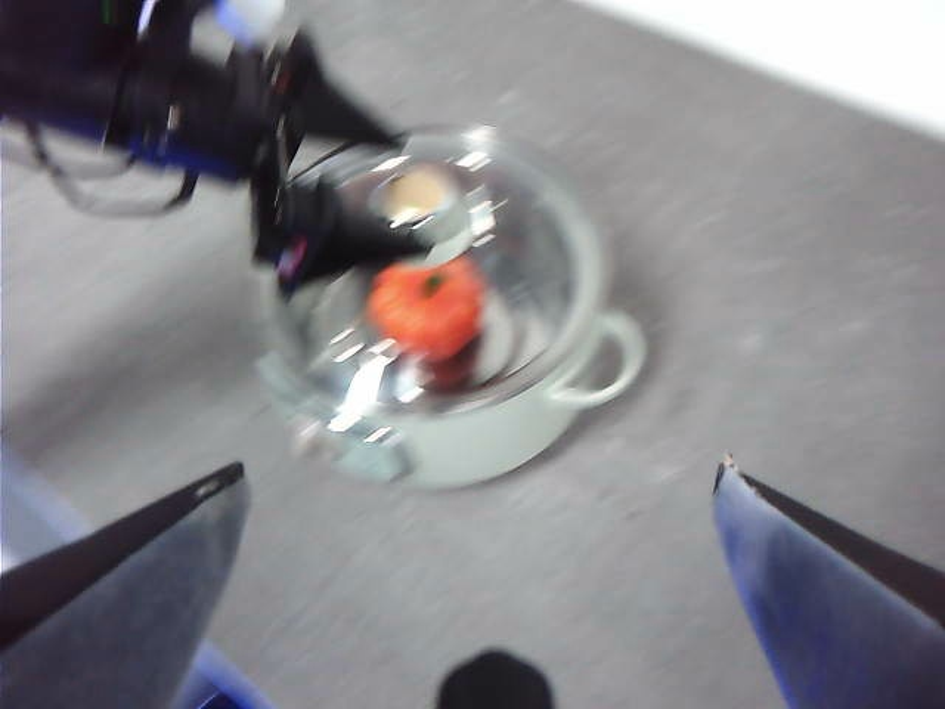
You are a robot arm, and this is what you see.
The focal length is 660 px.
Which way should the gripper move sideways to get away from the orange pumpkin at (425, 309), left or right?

Right

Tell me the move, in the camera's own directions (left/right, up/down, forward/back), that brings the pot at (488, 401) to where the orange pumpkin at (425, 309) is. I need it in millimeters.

Left 42 mm, up 58 mm, forward 74 mm

